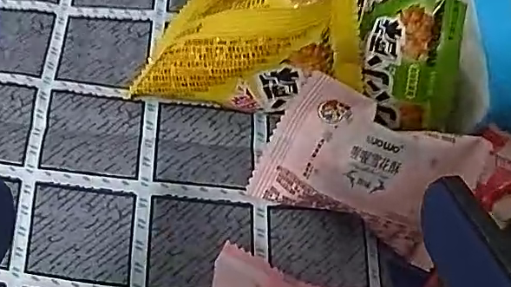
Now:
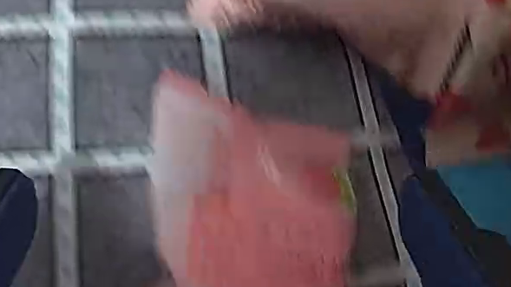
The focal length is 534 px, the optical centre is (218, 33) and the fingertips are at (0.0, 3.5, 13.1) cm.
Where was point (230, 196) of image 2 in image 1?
out of view
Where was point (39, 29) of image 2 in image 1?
[125, 187]
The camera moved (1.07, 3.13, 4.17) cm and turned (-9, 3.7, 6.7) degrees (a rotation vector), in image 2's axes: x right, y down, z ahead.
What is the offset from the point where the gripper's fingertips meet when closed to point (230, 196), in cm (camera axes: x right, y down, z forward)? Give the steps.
In image 1: out of view, so can't triangulate
Depth: about 11.0 cm
Right of the camera: about 0.3 cm
Down from the camera: about 3.5 cm
From the fingertips = (right, down, depth) - fingertips = (0.3, 3.5, 11.0) - (0.0, 3.5, 13.1) = (0.3, 0.0, -2.1) cm
Would closing now pinch that exact spot? yes
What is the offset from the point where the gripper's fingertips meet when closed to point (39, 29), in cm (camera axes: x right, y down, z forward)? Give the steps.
In image 1: (125, 187)
Lens distortion: too large to triangulate
Depth: about 14.6 cm
Right of the camera: about -5.1 cm
Down from the camera: about -0.1 cm
From the fingertips = (right, down, depth) - fingertips = (-5.1, -0.1, 14.6) - (0.0, 3.5, 13.1) = (-5.1, -3.6, 1.5) cm
Would closing now pinch that exact spot? no
